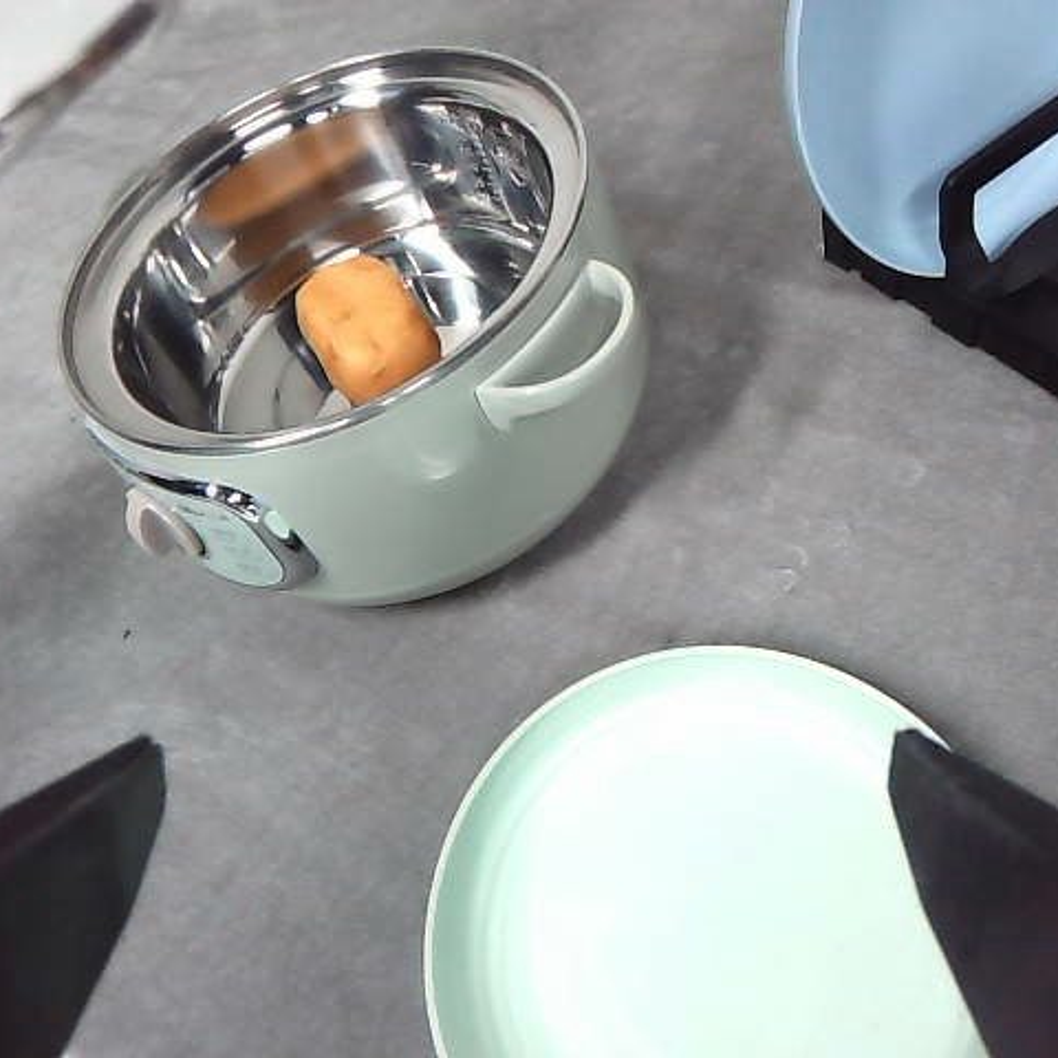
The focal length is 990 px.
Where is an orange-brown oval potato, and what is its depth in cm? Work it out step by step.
Position in the image: (371, 329)
Edge pixels: (315, 353), (412, 296)
Apparent size = √((412 − 315)² + (353 − 296)²) = 113 px
Real size ≈ 5.0 cm
Depth = focal length × real size / apparent size = 990 × 5.0 / 113 = 43.8 cm
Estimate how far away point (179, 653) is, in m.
0.49
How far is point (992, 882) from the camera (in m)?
0.09
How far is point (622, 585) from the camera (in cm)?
44.0
